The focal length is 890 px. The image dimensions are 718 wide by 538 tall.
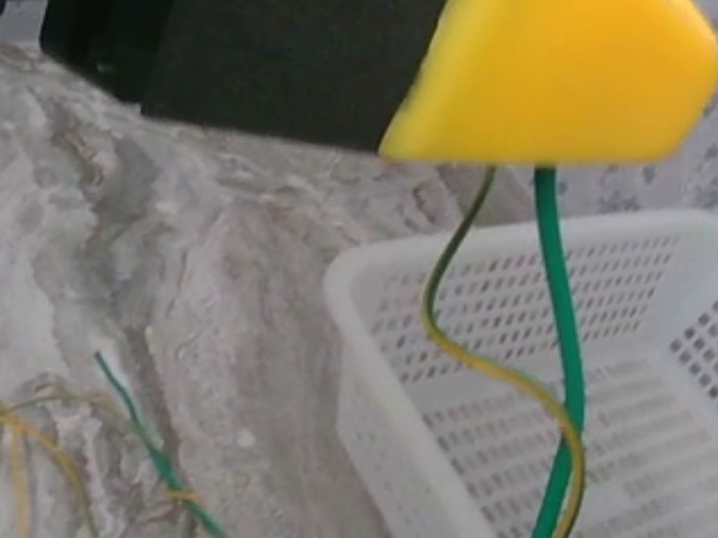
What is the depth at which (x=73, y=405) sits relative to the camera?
17.29 inches

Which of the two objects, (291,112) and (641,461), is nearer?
(291,112)

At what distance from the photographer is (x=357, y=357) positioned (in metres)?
0.387

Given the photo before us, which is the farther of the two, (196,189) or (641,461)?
(196,189)

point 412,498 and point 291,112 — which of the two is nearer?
point 291,112

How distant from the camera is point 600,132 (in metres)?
0.106

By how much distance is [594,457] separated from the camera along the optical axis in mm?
537

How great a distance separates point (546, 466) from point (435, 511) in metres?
0.160

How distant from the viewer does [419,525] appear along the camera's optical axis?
0.402 m

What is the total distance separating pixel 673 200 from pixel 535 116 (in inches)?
23.46

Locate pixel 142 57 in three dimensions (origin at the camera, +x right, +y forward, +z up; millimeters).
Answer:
(-29, 118, 28)

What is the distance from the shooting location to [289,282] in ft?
1.836

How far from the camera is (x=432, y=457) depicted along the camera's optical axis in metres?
0.361

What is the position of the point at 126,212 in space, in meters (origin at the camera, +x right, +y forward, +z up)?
(-0.145, 0.551, 0.035)

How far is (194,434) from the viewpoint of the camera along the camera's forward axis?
453mm

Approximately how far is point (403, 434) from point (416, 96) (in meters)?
0.278

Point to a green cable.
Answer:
[571,380]

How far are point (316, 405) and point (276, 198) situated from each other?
6.93 inches
